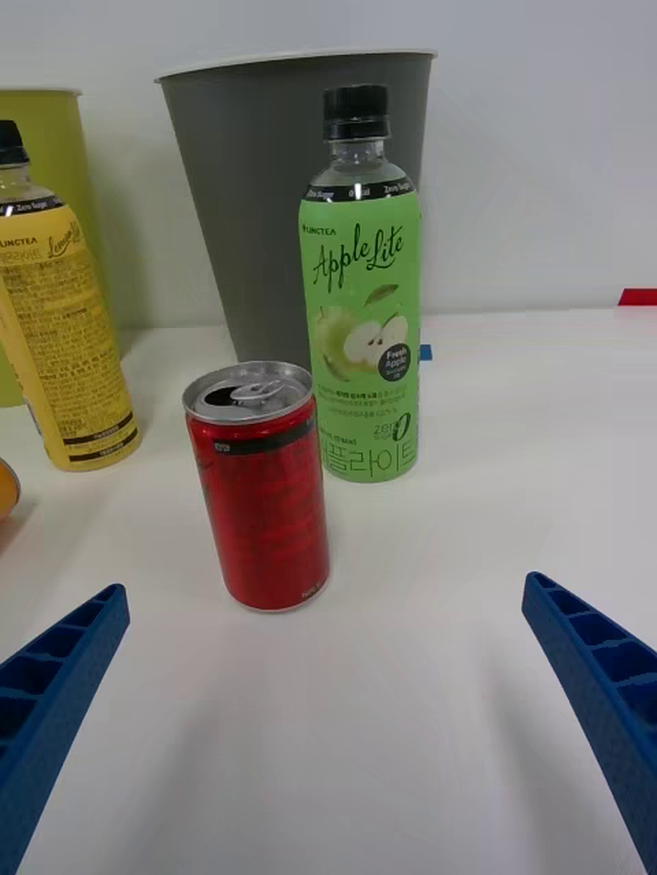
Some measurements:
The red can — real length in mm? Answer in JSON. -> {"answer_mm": 112}
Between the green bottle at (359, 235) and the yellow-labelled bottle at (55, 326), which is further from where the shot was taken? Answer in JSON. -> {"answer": "yellow-labelled bottle"}
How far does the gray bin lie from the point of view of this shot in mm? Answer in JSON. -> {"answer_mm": 348}
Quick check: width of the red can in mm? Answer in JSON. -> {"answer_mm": 48}
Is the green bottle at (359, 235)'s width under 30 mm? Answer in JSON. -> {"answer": false}
